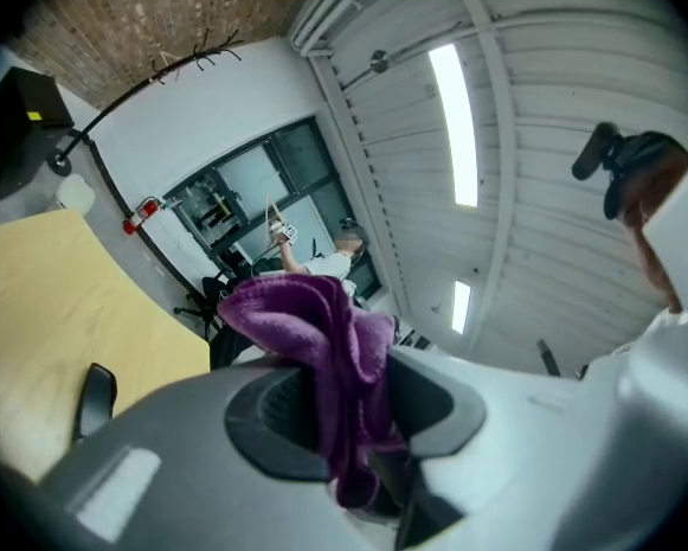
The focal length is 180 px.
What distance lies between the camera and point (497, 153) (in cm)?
91.8

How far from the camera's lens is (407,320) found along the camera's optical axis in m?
4.272

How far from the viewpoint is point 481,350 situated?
2690 millimetres

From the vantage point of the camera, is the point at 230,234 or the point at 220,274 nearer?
the point at 220,274

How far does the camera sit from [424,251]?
2462 mm

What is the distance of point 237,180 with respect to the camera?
68.60 inches

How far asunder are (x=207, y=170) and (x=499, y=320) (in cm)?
410.8

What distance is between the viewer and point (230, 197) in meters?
1.751

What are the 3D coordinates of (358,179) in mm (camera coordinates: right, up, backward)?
(188, 1281, -2171)

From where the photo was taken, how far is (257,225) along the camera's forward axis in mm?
2030

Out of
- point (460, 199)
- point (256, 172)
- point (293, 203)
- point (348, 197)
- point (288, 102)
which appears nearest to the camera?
point (460, 199)

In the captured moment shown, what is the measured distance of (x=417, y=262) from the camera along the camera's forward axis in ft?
9.111

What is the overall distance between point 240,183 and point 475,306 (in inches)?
139.36

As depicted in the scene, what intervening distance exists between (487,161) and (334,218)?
212.9 centimetres

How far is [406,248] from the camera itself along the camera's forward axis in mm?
2762

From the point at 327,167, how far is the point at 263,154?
2.979 feet

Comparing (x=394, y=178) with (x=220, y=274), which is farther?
(x=394, y=178)

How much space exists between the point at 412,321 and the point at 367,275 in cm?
183.4

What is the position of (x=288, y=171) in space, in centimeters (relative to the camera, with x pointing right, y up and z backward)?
(-70.5, 129.8, -196.1)

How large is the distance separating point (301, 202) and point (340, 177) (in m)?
0.694

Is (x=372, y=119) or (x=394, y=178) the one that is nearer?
(x=372, y=119)

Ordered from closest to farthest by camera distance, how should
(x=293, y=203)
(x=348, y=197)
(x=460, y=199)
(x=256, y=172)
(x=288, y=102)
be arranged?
(x=460, y=199) → (x=288, y=102) → (x=256, y=172) → (x=293, y=203) → (x=348, y=197)

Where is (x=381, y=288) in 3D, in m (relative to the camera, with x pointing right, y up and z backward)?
(0.812, -0.284, -3.763)
